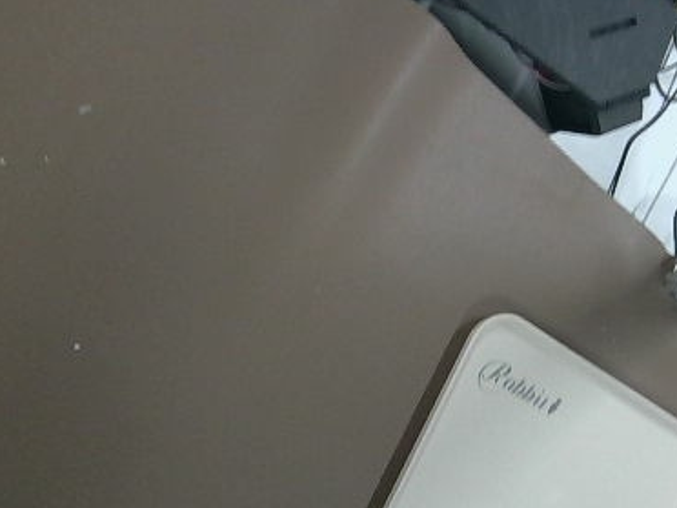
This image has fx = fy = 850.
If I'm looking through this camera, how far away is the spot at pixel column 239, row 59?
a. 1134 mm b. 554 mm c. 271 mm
b
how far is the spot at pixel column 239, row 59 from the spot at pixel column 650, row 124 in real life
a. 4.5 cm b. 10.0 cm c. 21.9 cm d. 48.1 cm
d
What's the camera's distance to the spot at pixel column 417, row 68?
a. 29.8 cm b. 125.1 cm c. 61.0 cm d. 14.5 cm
c
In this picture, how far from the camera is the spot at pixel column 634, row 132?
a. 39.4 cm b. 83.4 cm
b
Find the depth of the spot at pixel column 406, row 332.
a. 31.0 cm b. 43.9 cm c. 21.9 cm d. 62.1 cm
d
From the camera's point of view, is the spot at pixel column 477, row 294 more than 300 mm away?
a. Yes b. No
a
